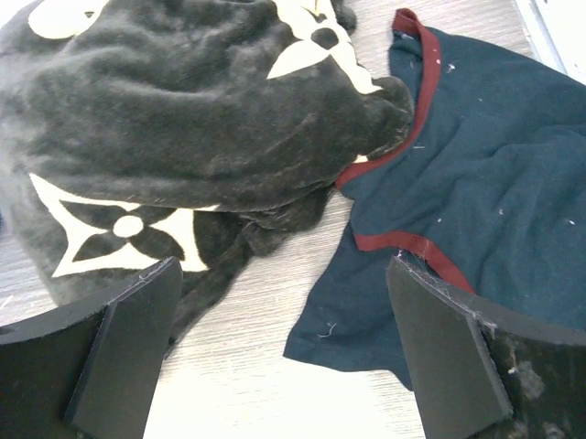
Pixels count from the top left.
If we only count the gripper's forward direction, how far is the dark blue garment seen at <476, 184> from the fingertips?
A) 157 millimetres B) 1328 millimetres C) 320 millimetres D) 652 millimetres
A) 157 millimetres
Compared with the jaws, is the dark blue garment seen at <476, 184> on the left or the right?
A) left B) right
B) right
